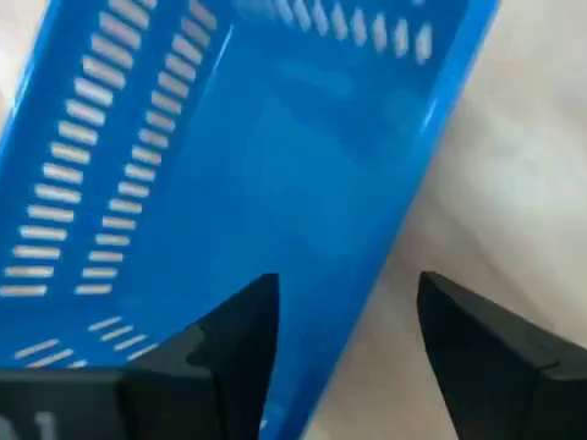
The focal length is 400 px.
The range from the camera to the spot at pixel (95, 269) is 15.0 centimeters.
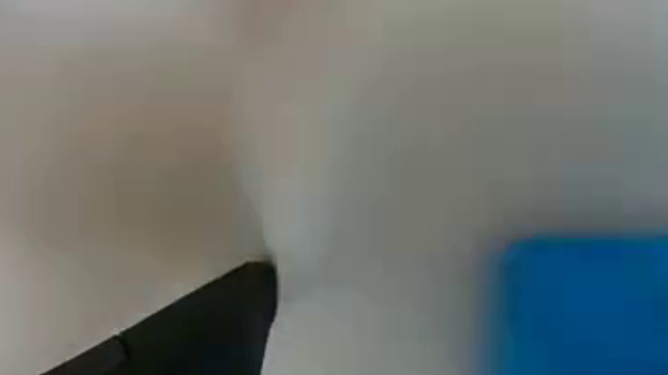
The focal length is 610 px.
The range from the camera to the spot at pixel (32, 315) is 10.3 centimeters.
